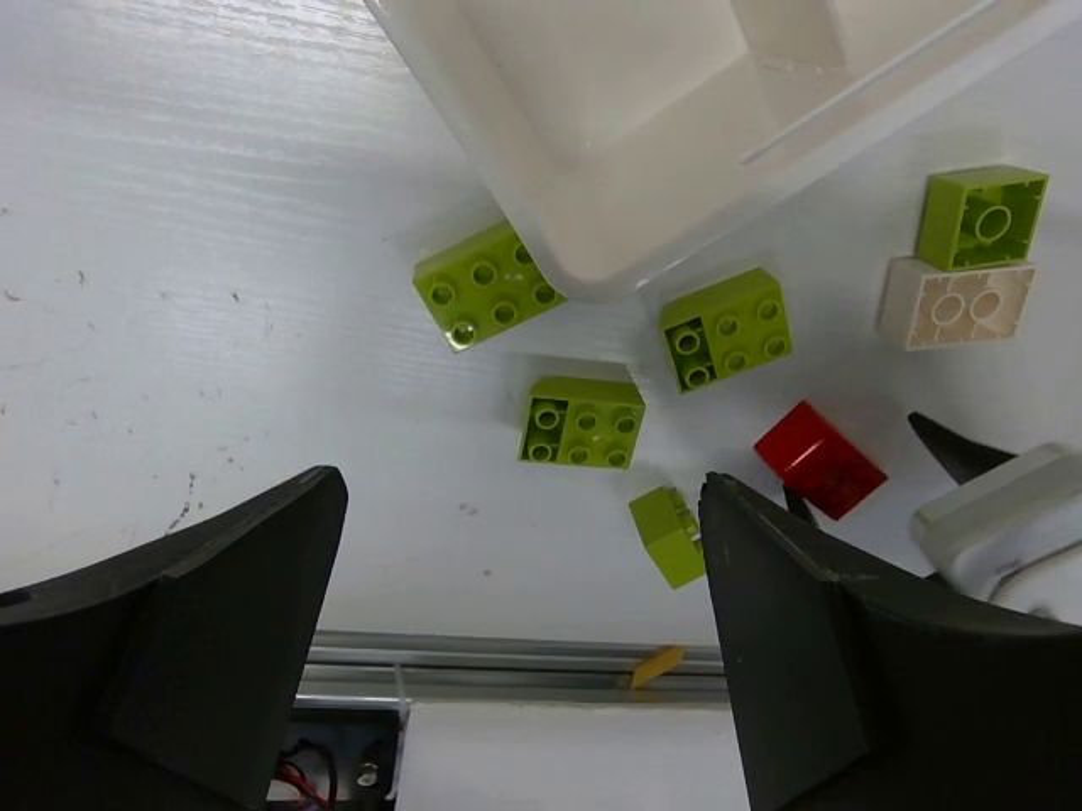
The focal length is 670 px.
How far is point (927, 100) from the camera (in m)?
0.148
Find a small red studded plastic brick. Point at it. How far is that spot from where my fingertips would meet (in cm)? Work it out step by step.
Where the fingertips would meet: pixel (513, 486), depth ~ 14.9 cm
Small red studded plastic brick: pixel (820, 458), depth ~ 29.6 cm
Ahead = object depth - fingertip depth = 29.6 - 14.9 = 14.7 cm
Right of the fingertips ~ 13.1 cm
Down from the fingertips ~ 0.4 cm
Distance = sqrt(ahead**2 + right**2 + down**2) = sqrt(14.7**2 + 13.1**2 + 0.4**2) = 19.7 cm
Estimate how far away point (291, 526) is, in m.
0.119
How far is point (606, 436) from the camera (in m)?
0.268
